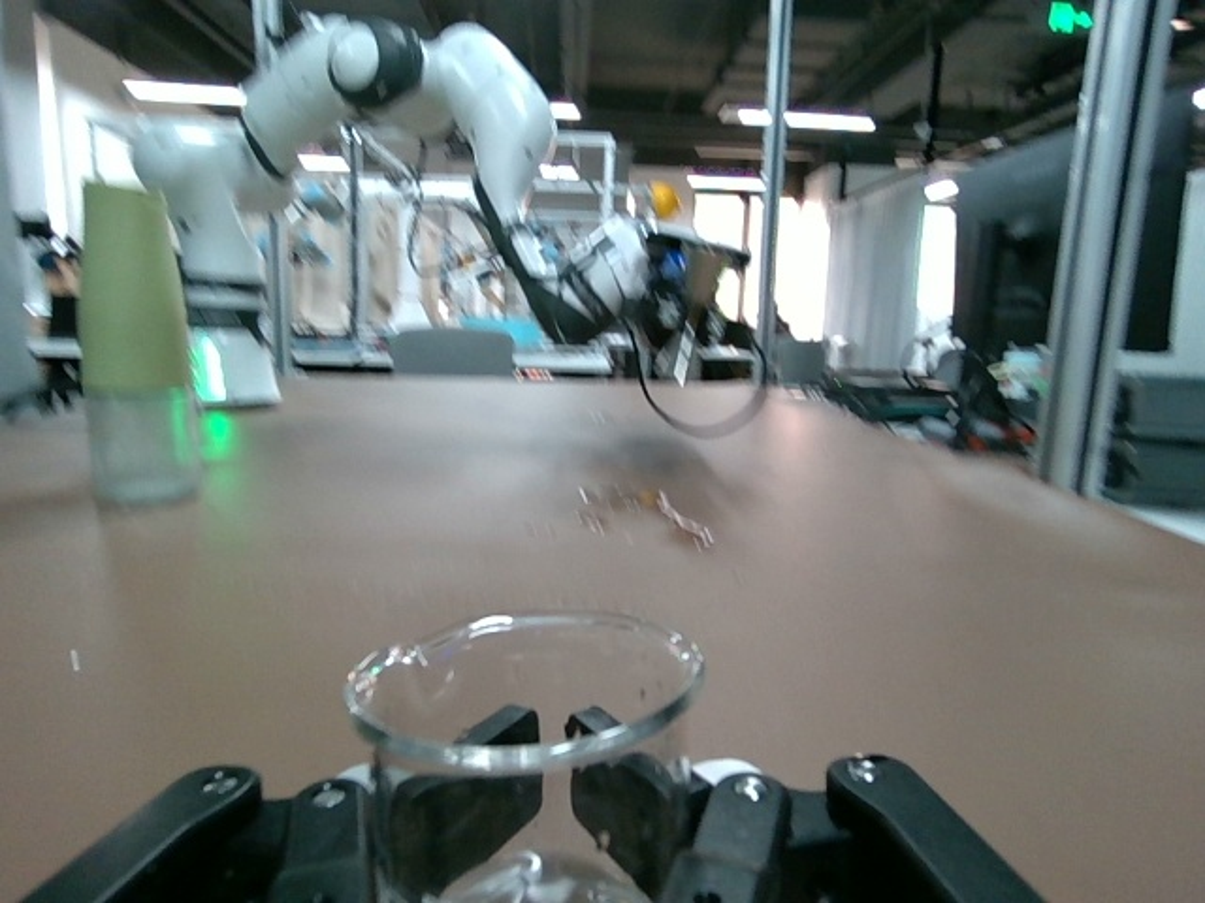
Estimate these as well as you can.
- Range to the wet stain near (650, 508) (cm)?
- Looks like 59.1 cm.
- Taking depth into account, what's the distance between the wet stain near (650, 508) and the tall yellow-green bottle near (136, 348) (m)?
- They're about 0.399 m apart.
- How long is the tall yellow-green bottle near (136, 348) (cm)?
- 22.8 cm, roughly.
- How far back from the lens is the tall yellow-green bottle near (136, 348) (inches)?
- Around 20.5 in.
